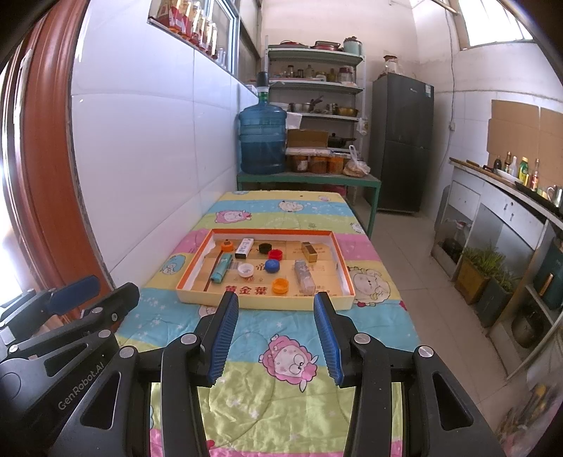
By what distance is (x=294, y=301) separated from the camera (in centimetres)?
33.3

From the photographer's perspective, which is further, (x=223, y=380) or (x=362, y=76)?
(x=362, y=76)

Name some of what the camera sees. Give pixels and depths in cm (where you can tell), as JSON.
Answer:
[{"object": "shallow cardboard tray", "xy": [260, 301], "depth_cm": 33.5}, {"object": "counter", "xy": [510, 211]}]

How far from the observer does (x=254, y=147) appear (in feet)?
3.662

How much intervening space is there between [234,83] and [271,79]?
1145 mm

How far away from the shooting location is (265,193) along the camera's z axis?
88.3 centimetres

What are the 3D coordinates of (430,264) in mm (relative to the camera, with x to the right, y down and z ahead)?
(1118, 174, 1294)

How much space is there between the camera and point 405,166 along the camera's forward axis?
1.826 metres

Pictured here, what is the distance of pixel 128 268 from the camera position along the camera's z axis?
340 mm

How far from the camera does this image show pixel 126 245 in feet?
1.109

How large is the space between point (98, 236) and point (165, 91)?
373 millimetres

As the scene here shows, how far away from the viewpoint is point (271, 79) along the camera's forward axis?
1720 millimetres

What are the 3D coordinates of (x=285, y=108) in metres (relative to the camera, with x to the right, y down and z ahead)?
(0.080, -1.300, 1.852)

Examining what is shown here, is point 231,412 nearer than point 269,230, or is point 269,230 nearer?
point 231,412

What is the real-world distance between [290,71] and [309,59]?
28.0cm

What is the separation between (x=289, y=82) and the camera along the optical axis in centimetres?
171.9

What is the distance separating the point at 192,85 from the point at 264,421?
2.591ft

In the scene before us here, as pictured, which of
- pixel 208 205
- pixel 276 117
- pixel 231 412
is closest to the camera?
pixel 231 412
